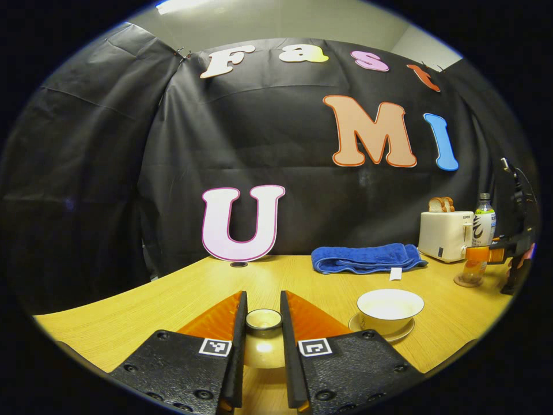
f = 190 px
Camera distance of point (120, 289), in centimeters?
48.7 cm

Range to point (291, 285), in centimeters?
42.9 cm

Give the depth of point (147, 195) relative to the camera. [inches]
27.3 in

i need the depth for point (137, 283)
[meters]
0.587 m

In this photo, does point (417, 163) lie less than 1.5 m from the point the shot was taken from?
Yes

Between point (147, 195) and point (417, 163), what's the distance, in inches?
49.2 in

